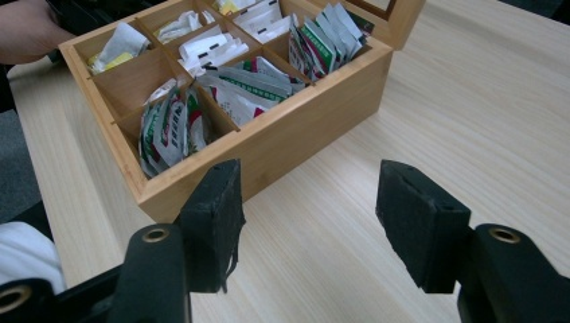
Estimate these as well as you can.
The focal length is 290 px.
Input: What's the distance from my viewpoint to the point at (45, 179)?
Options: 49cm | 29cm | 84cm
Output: 29cm
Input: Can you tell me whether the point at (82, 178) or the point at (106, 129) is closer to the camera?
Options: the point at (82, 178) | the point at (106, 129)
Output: the point at (106, 129)
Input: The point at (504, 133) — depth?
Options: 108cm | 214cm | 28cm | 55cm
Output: 28cm
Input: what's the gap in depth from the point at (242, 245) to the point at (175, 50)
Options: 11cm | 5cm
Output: 5cm
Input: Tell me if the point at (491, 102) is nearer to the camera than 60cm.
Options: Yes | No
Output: Yes
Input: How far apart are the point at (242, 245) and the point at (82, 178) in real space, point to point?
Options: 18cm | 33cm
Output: 18cm
